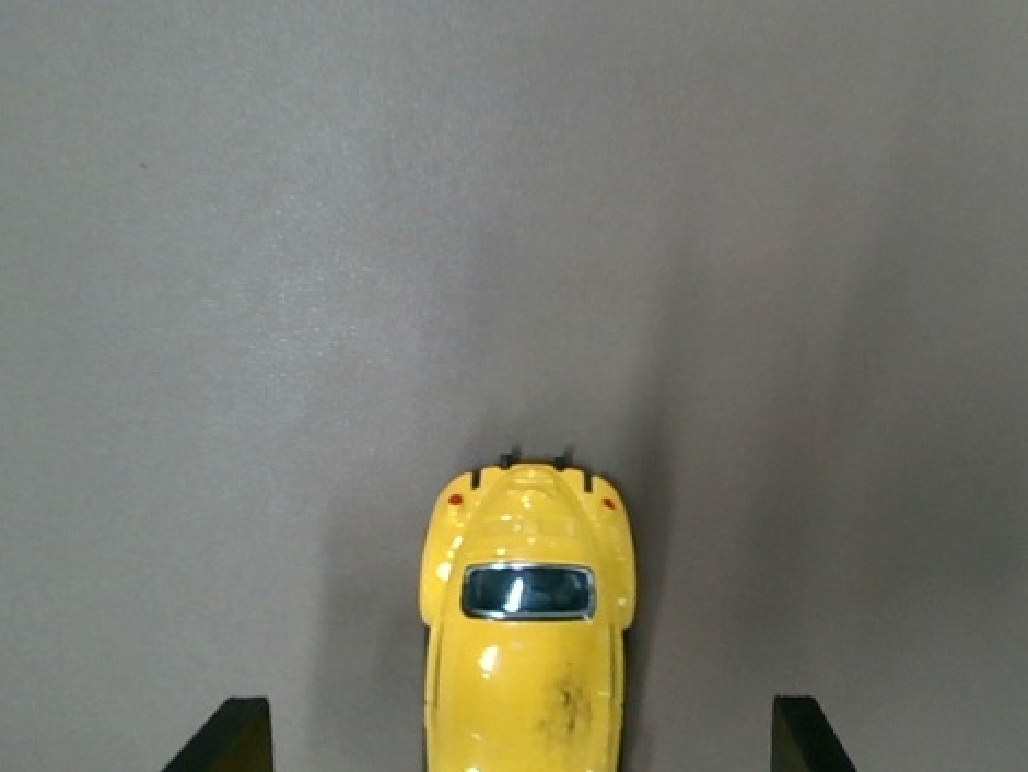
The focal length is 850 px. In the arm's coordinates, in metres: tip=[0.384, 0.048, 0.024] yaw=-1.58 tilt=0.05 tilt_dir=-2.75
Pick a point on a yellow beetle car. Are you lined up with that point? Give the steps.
Yellow beetle car: at (521, 722)
Where the gripper would land: (524, 712)
Error right in the picture ≈ 0.000 m
Error up in the picture ≈ 0.002 m
Picture right, in the arm's axes = (cos(yaw), sin(yaw)) = (cos(-1.58), sin(-1.58)) = (-0.009, -1.000)
Picture up, in the arm's axes = (-sin(yaw), cos(yaw)) = (1.000, -0.009)
Move = error right × picture right + error up × picture up = 0.000 × (-0.009, -1.000) + 0.002 × (1.000, -0.009) = (0.002, 0.000) m
Target = tip + move = (0.384, 0.048) + (0.002, 0.000) = (0.386, 0.048) m
Distance to move = √(0.002² + 0.000²) = 0.002 m
Lined up (within 0.02 m)? 0.002 < 0.02, so yes
